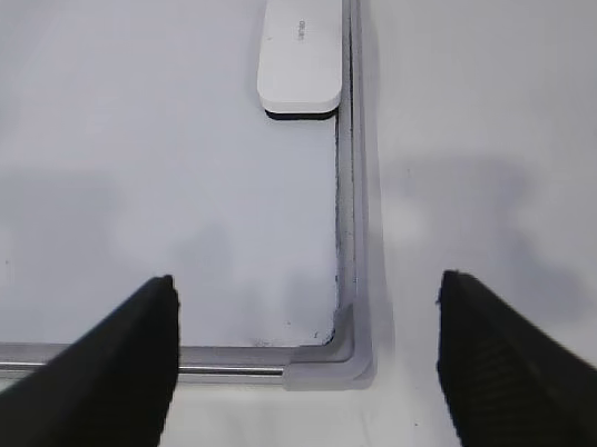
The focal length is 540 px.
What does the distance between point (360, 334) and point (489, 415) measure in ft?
0.708

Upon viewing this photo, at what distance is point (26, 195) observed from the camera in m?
0.385

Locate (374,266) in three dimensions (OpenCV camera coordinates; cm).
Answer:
(4.8, 2.7, 34.6)

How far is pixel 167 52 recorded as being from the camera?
46.0 centimetres

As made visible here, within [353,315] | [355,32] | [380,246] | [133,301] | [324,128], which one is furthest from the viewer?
[355,32]

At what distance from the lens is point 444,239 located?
353 mm

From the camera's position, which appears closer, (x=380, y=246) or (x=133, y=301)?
(x=133, y=301)

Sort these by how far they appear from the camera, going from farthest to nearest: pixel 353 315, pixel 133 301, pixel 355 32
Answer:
1. pixel 355 32
2. pixel 353 315
3. pixel 133 301

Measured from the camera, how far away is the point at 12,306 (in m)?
0.340

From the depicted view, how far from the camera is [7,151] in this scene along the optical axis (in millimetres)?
409

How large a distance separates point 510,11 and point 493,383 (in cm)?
45.9

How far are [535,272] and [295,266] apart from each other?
0.147m

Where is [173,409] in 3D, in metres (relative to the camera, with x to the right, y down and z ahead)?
(-0.068, 0.102, 0.309)

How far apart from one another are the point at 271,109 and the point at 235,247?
0.111 metres

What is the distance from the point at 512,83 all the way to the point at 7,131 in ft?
1.283

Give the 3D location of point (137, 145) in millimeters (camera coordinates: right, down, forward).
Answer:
(-118, -58, 404)

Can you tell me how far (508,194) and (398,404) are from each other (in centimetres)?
16.1

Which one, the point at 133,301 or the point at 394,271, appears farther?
the point at 394,271

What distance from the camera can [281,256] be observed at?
0.347 m

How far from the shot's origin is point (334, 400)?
1.002 feet

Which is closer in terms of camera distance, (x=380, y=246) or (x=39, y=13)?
(x=380, y=246)

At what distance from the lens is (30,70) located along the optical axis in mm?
458

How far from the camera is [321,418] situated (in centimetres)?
30.1
